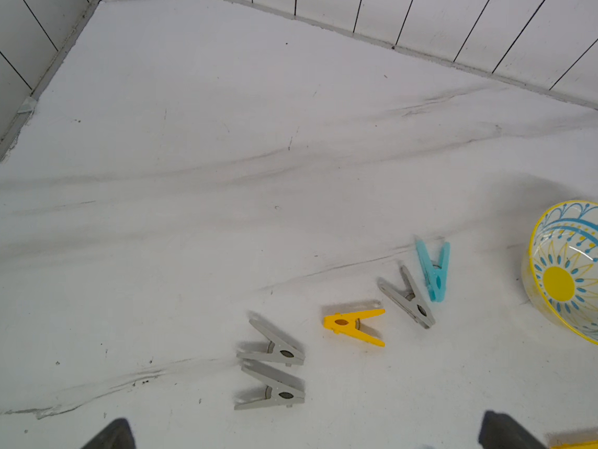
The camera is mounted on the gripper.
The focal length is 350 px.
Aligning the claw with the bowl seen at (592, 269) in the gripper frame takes 11 inches right and 4 inches down.
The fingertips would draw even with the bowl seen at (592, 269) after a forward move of 9 inches.
